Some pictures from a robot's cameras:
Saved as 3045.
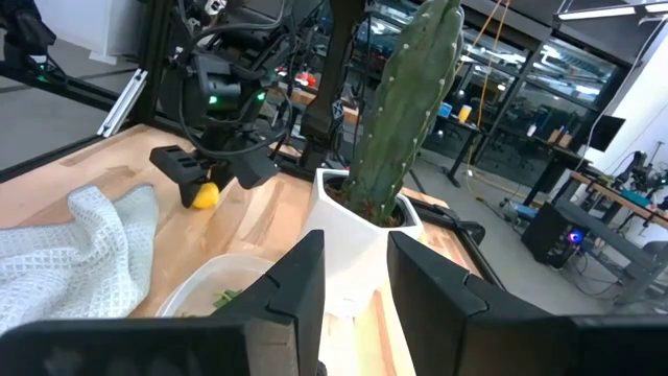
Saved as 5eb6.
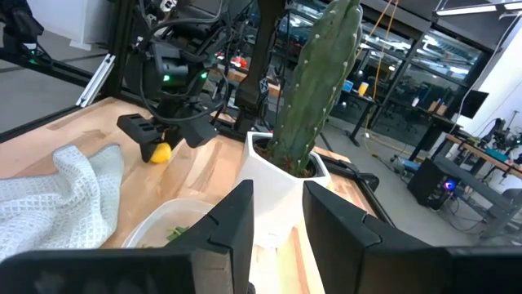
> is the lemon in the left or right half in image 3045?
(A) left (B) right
A
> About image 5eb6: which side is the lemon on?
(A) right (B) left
B
